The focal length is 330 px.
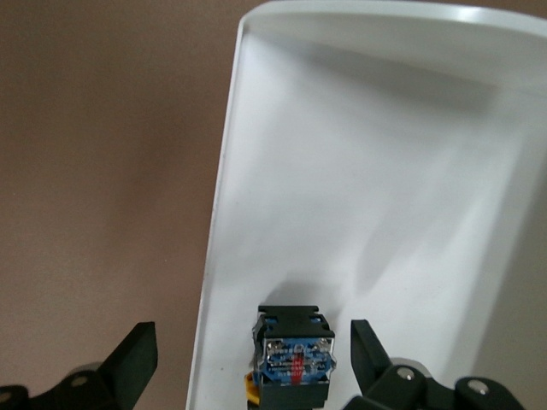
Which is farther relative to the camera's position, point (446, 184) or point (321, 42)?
point (446, 184)

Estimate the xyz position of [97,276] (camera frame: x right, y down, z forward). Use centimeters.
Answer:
(-16.7, 6.6, 30.8)

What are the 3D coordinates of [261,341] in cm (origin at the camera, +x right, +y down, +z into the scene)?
(-0.7, 6.3, 15.5)

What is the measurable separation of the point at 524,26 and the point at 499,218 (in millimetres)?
115

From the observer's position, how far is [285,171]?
0.512 feet

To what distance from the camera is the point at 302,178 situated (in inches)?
6.24

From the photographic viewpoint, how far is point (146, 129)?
0.281 m

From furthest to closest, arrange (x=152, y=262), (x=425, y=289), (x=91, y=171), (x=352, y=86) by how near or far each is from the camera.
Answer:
(x=152, y=262)
(x=91, y=171)
(x=425, y=289)
(x=352, y=86)

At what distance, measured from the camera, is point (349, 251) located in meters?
0.172

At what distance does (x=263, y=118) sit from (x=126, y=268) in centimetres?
23.3

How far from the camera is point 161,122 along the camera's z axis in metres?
0.282

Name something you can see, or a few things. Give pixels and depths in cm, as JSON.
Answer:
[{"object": "drawer", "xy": [367, 171], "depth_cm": 16.3}, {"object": "button", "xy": [293, 360], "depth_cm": 14.9}]

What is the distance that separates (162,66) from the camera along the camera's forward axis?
27.1 cm

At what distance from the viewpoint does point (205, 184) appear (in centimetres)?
30.2

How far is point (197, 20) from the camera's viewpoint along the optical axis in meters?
0.266

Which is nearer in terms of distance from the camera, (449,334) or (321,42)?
(321,42)

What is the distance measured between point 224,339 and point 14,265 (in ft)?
0.784

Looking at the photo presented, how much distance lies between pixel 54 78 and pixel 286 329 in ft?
0.866
